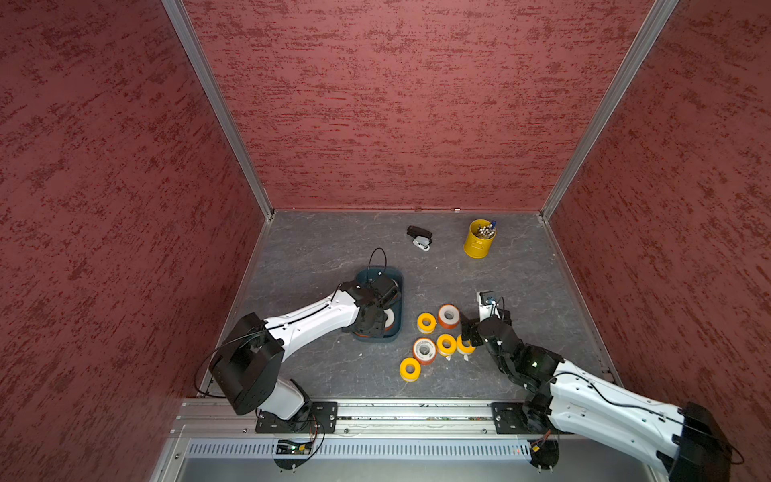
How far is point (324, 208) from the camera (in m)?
1.267
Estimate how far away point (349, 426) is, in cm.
74.5
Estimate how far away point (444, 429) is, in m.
0.744
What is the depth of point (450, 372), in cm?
83.5
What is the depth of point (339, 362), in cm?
84.7
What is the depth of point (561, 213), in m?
1.177
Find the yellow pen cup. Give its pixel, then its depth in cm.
(482, 233), 94.2 cm
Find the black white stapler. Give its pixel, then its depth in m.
(422, 239), 1.102 m
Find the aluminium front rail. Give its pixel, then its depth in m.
(366, 421), 0.766 m
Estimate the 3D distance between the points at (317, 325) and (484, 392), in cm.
55.2
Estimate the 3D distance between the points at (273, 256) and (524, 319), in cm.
91.0
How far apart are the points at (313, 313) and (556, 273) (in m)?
0.907
